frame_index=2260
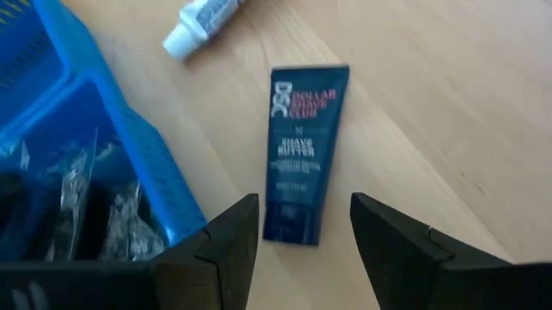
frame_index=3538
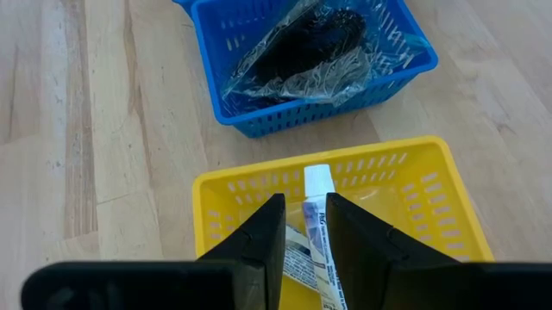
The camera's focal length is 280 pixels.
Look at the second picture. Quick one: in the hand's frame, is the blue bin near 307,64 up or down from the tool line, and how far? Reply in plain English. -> 0.048 meters up.
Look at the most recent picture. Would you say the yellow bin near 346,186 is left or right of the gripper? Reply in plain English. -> I'd say right.
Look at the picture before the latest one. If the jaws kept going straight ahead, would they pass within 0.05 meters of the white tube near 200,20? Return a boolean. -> false
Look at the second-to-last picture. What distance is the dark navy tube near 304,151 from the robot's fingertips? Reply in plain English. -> Something like 0.035 meters.
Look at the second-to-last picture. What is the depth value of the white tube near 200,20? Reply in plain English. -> I'd say 0.168 meters.
